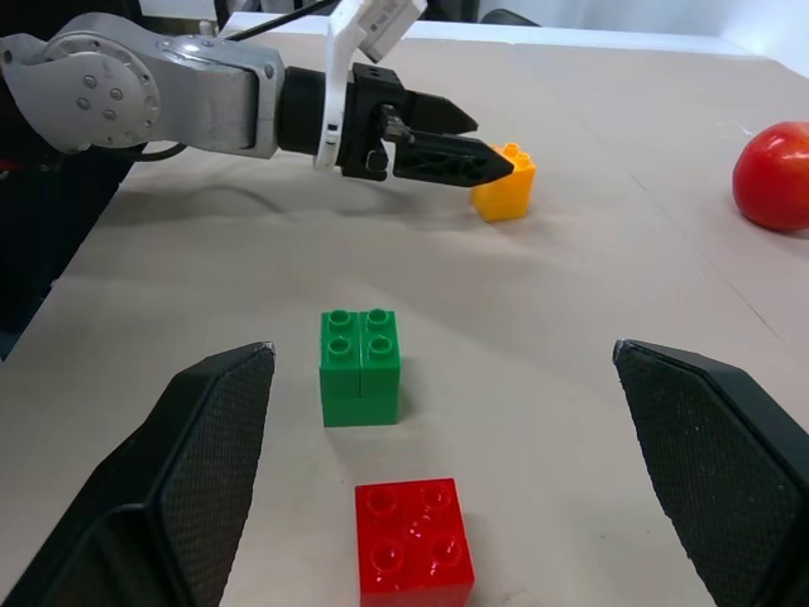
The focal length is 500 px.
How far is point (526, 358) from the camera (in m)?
0.258
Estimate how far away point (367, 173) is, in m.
0.318
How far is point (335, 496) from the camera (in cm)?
19.7
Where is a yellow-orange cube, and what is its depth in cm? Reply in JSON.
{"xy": [503, 199], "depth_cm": 34.2}
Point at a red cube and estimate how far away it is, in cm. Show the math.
Pixel: (413, 557)
Opposite edges: (357, 547), (467, 542)
Span in the image = √((467 − 357)² + (547 − 542)²) = 110 px
Real span ≈ 3.4 cm
Depth = focal length × real span / span in the image = 500 × 3.4 / 110 = 15.5 cm
